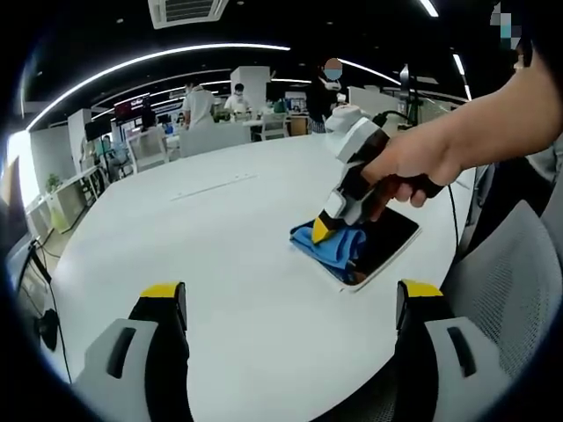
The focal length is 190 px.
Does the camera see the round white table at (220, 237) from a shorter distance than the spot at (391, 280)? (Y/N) N
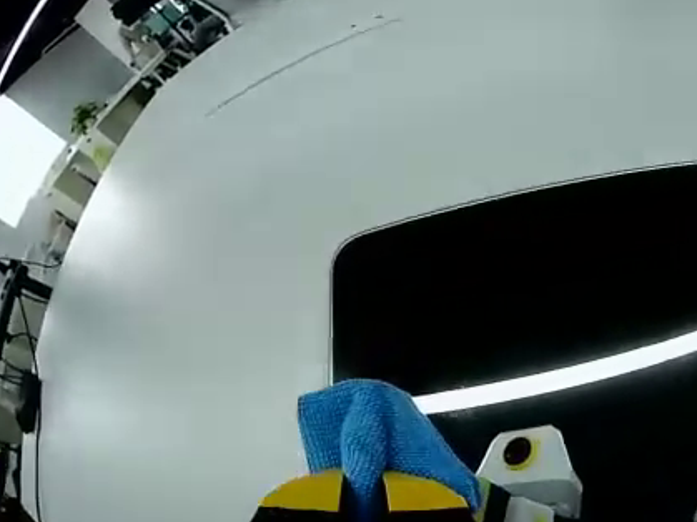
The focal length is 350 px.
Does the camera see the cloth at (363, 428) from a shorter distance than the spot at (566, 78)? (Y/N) Y
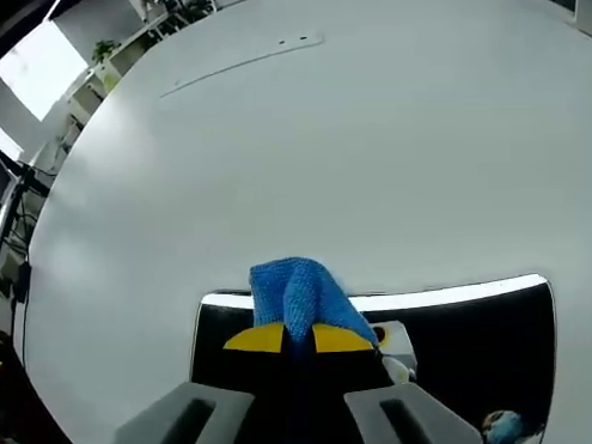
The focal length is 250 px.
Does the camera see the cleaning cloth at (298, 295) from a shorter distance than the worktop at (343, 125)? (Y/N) Y
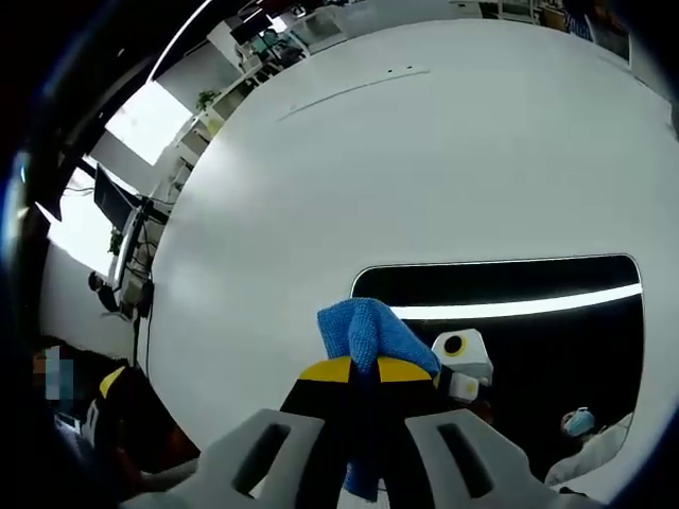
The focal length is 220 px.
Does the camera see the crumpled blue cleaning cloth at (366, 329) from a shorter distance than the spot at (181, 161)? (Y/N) Y
